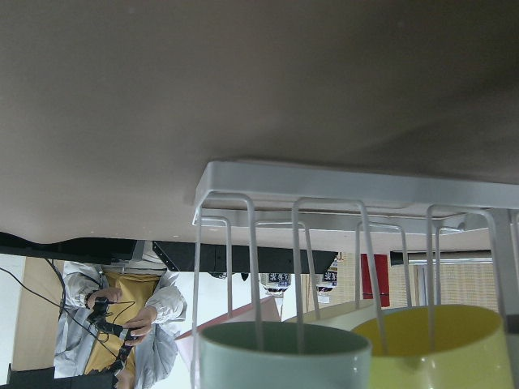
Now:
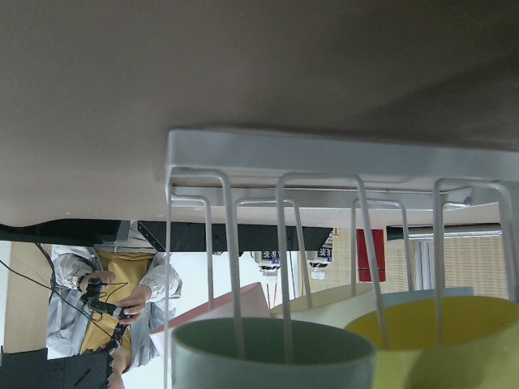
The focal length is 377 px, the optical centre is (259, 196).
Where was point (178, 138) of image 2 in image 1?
[216, 168]
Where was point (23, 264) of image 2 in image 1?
[35, 282]
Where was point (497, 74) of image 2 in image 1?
[468, 125]
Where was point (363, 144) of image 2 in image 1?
[367, 175]
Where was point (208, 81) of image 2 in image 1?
[248, 127]
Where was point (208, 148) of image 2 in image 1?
[239, 176]
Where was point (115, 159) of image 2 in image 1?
[155, 183]
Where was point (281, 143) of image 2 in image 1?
[299, 172]
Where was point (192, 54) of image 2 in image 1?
[241, 110]
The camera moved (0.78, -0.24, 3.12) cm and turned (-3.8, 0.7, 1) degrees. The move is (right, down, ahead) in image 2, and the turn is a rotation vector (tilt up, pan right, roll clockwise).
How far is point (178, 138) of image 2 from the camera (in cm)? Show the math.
In image 1: (216, 168)
Lens distortion: small
Without the rotation = (216, 168) rotated by (3.8, -0.7, -1) degrees = (210, 143)
Shift in x = 210 - 178 = 32 px
Pixels from centre = 210 - 259 = -49 px
Depth = (focal length · move right - pixels from centre · move ahead) / shift = (377 · 0.78 - (-49) · 3.12) / 32 = (294.06 - (-152.88)) / 32 = 446.94 / 32 = 14.0 cm
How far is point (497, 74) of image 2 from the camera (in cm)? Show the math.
In image 1: (468, 125)
Lens distortion: small
Without the rotation = (468, 125) rotated by (3.8, -0.7, -1) degrees = (464, 96)
Shift in x = 464 - 497 = -33 px
Pixels from centre = 464 - 259 = 205 px
Depth = (focal length · move right - pixels from centre · move ahead) / shift = (377 · 0.78 - 205 · 3.12) / (-33) = (294.06 - 639.6) / (-33) = -345.54 / (-33) = 10.5 cm
